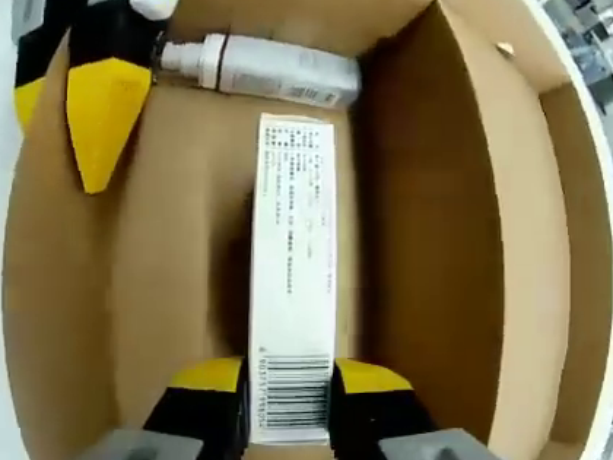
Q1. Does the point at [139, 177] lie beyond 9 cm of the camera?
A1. yep

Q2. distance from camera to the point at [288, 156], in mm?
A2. 101 mm

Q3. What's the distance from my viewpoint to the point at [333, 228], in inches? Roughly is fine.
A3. 4 in

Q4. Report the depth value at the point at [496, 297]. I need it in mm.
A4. 98 mm

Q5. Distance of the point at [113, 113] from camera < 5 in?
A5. yep

